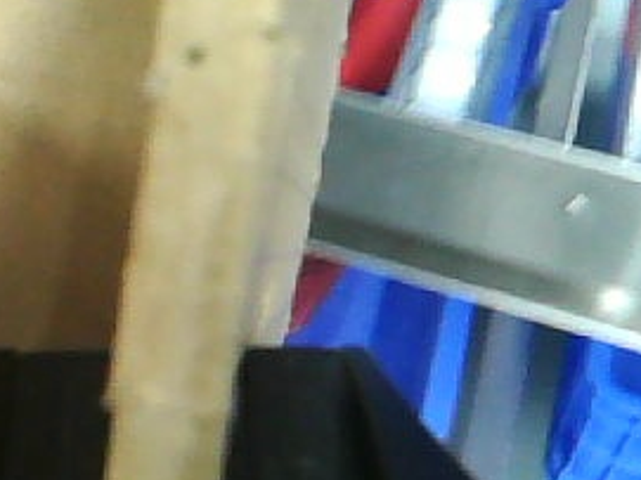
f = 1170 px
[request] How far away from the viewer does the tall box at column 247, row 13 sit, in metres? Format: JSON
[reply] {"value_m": 0.076}
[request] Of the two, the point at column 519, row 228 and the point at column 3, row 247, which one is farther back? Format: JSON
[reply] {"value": "point at column 519, row 228"}
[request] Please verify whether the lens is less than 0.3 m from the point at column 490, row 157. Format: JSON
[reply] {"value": false}
